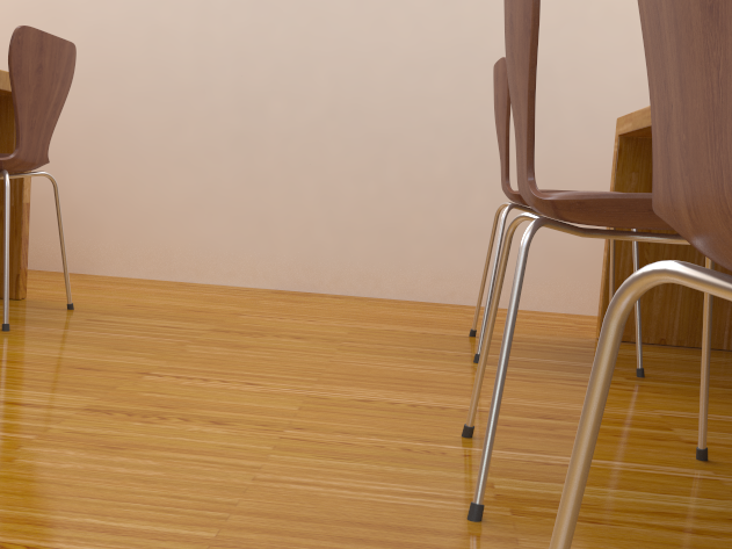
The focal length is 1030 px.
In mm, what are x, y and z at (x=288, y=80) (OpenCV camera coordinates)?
(-261, -649, 3440)

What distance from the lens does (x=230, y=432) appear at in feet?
5.09

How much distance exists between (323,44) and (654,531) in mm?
2470

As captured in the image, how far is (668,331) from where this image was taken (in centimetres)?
284

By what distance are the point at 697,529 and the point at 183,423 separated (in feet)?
2.49

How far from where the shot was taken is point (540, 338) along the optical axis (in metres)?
2.81

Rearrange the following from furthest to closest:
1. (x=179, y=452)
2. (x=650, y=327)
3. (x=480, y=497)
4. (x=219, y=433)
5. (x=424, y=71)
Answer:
1. (x=424, y=71)
2. (x=650, y=327)
3. (x=219, y=433)
4. (x=179, y=452)
5. (x=480, y=497)

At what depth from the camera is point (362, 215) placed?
3.46 meters

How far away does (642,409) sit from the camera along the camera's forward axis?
1.97 meters

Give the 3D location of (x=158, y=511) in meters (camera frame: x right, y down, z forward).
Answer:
(-0.24, 0.27, 1.17)

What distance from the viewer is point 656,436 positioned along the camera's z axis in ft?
5.73

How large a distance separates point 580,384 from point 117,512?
125 centimetres

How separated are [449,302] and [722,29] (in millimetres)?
3093

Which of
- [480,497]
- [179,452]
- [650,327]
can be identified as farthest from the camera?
[650,327]

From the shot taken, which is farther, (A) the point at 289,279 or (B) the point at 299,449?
(A) the point at 289,279

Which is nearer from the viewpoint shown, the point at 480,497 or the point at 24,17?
the point at 480,497

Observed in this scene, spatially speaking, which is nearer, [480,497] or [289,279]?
[480,497]

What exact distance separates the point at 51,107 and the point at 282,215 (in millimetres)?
1126

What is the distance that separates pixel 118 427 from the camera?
1.52m

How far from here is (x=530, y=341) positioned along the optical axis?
2.73m

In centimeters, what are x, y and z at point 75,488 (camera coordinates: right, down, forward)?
(-35, 26, 123)

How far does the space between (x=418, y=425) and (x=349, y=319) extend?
1213mm

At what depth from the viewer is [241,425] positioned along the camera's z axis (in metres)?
1.60
